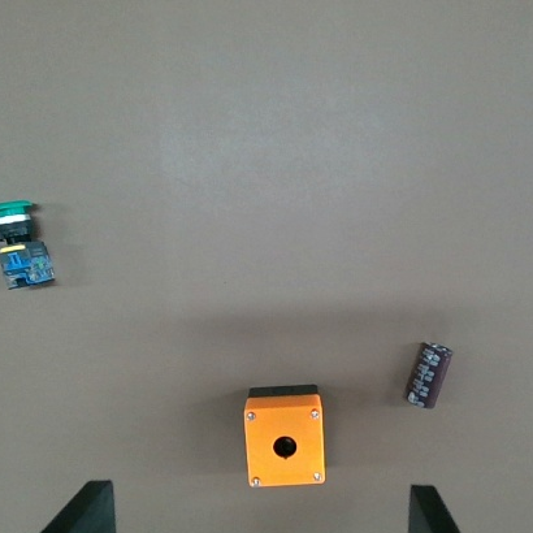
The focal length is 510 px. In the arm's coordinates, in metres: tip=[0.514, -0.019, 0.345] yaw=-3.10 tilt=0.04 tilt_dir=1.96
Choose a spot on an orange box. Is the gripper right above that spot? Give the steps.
Orange box: pixel (284, 440)
Where the gripper would land: (280, 320)
Offset right in the picture ≈ 0.001 m
Offset up in the picture ≈ -0.109 m
Picture right, in the arm's axes = (cos(yaw), sin(yaw)) = (cos(-3.10), sin(-3.10)) = (-0.999, -0.042)
Picture up, in the arm's axes = (-sin(yaw), cos(yaw)) = (0.042, -0.999)
Move = offset right × picture right + offset up × picture up = 0.001 × (-0.999, -0.042) + (-0.109) × (0.042, -0.999) = (-0.006, 0.109) m
New position = tip + move = (0.514, -0.019) + (-0.006, 0.109) = (0.508, 0.090) m
Length of the move = √((-0.006)² + 0.109²) = 0.109 m
Lined up (within 0.02 m)? 0.109 ≥ 0.02, so no
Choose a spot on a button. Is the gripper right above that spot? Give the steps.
Button: pixel (12, 234)
Where the gripper would land: (280, 320)
Offset right in the picture ≈ -0.245 m
Offset up in the picture ≈ 0.089 m
Picture right, in the arm's axes = (cos(yaw), sin(yaw)) = (cos(-3.10), sin(-3.10)) = (-0.999, -0.042)
Picture up, in the arm's axes = (-sin(yaw), cos(yaw)) = (0.042, -0.999)
Move = offset right × picture right + offset up × picture up = -0.245 × (-0.999, -0.042) + 0.089 × (0.042, -0.999) = (0.248, -0.079) m
New position = tip + move = (0.514, -0.019) + (0.248, -0.079) = (0.762, -0.098) m
Length of the move = √(0.248² + (-0.079)²) = 0.260 m
Lined up (within 0.02 m)? 0.260 ≥ 0.02, so no
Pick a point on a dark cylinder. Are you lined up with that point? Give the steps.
Dark cylinder: pixel (429, 375)
Where the gripper would land: (280, 320)
Offset right in the picture ≈ 0.146 m
Offset up in the picture ≈ -0.053 m
Picture right, in the arm's axes = (cos(yaw), sin(yaw)) = (cos(-3.10), sin(-3.10)) = (-0.999, -0.042)
Picture up, in the arm's axes = (-sin(yaw), cos(yaw)) = (0.042, -0.999)
Move = offset right × picture right + offset up × picture up = 0.146 × (-0.999, -0.042) + (-0.053) × (0.042, -0.999) = (-0.148, 0.047) m
New position = tip + move = (0.514, -0.019) + (-0.148, 0.047) = (0.366, 0.028) m
Length of the move = √((-0.148)² + 0.047²) = 0.155 m
Lined up (within 0.02 m)? 0.155 ≥ 0.02, so no
